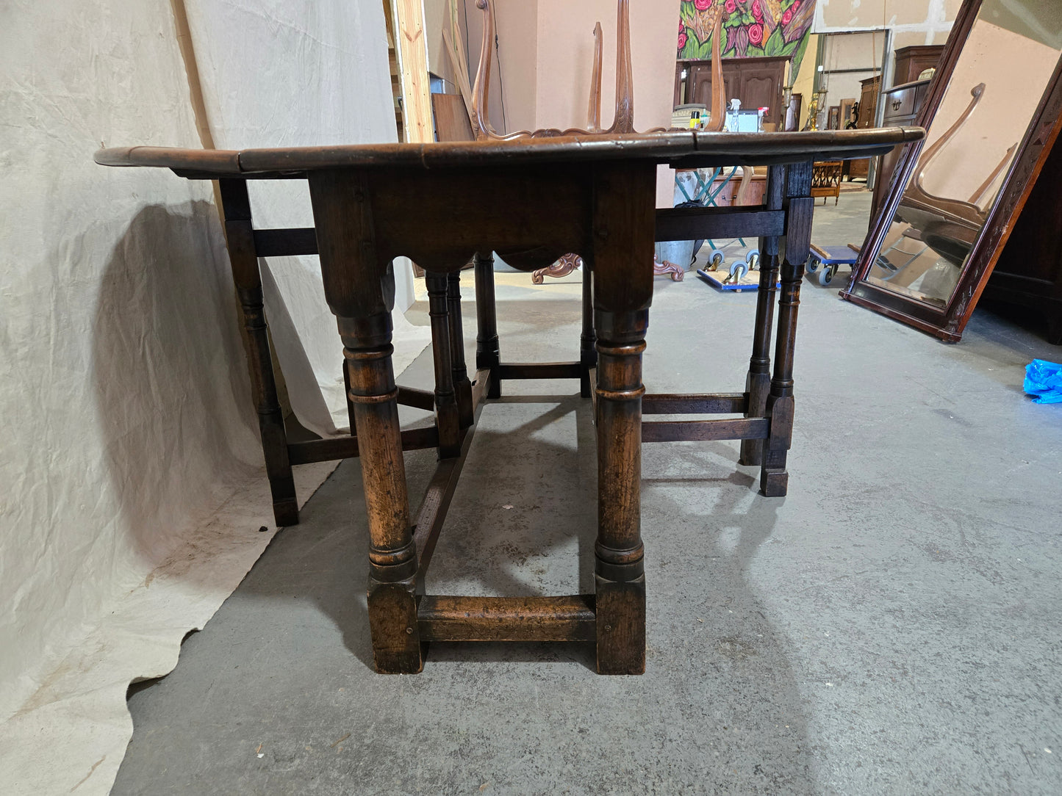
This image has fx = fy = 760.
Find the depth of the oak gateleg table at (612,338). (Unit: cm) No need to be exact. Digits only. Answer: 134
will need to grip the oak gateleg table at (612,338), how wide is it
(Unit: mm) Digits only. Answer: 1310
